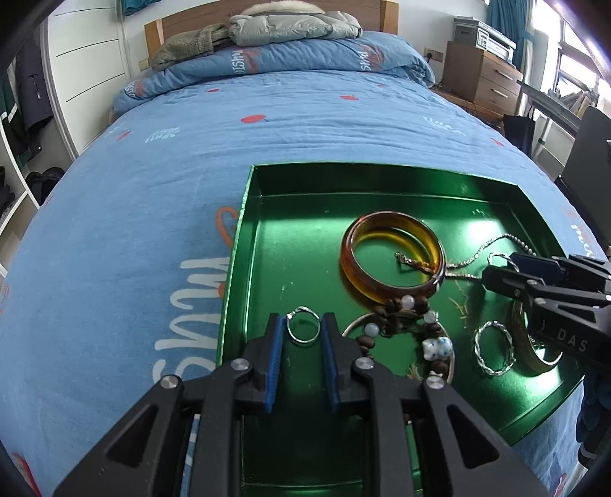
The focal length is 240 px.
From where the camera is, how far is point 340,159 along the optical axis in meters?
0.245

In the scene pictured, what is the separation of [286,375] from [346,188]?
0.154 m

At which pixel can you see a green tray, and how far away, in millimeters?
[244, 237], 142 millimeters

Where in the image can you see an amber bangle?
(393, 256)

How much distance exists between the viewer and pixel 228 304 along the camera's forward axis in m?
0.106

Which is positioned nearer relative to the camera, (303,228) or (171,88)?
(303,228)

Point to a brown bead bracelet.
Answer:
[404, 321]

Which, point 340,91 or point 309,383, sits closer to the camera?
point 309,383

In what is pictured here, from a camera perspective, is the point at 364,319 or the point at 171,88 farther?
the point at 171,88

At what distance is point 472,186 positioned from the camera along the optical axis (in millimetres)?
188

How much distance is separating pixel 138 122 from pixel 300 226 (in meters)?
0.647

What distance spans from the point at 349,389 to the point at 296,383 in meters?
0.051

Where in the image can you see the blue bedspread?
(267,126)

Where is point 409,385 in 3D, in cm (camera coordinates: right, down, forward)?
(3.8, 4.6, 6.9)

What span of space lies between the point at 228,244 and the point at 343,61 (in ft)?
3.376

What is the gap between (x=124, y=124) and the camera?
0.496 m

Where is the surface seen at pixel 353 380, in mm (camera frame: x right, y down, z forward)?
(18, 43, 73)

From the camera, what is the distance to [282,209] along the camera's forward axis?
0.190m

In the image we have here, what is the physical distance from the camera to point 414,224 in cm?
15.9

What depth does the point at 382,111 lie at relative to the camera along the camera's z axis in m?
0.382

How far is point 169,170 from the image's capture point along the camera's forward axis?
0.248m

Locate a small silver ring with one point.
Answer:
(303, 328)
